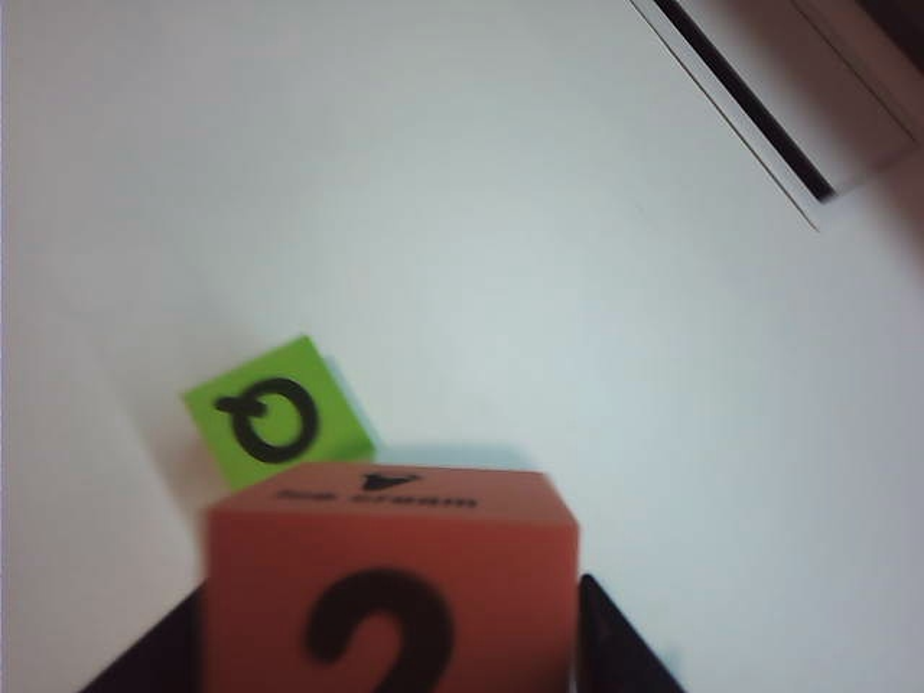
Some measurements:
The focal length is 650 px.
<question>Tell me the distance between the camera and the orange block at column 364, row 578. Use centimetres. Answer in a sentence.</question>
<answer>The camera is 8.7 centimetres from the orange block at column 364, row 578.</answer>
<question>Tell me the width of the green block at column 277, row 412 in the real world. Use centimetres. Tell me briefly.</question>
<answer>Roughly 4.8 centimetres.</answer>
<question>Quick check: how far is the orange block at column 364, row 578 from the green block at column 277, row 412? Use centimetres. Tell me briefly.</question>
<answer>Around 15.8 centimetres.</answer>
